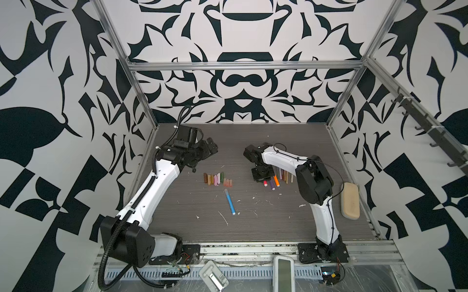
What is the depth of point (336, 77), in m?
1.024
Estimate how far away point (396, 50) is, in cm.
77.9
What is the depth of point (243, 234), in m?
0.806
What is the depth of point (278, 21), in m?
0.812
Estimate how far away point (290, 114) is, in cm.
122.7
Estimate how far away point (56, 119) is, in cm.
58.3
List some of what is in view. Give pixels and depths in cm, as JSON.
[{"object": "blue highlighter pen", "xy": [227, 194], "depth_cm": 90.6}, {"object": "small circuit board", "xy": [329, 274], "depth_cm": 71.9}, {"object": "white clamp bracket", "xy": [210, 274], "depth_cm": 68.8}, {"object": "white rectangular tablet device", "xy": [283, 277], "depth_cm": 66.6}]
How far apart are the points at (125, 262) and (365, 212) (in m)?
1.007
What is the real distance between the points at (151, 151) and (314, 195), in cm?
94.3
